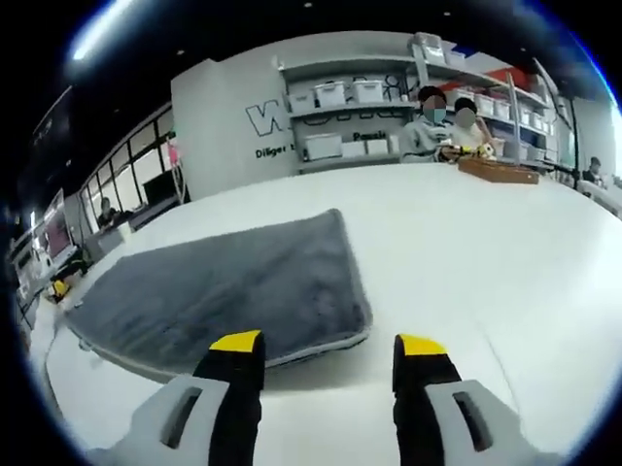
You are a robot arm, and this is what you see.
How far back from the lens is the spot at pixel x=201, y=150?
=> About 2.31 metres.
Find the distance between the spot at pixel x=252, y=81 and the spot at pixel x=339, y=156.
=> About 1.66 metres.
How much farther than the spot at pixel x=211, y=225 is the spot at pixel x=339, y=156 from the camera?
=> About 1.58 metres.
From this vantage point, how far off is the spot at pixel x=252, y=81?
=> About 1.97 metres.
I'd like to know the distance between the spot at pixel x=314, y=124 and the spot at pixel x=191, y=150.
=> About 1.76 metres.
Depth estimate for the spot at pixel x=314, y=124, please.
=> About 2.29 metres.
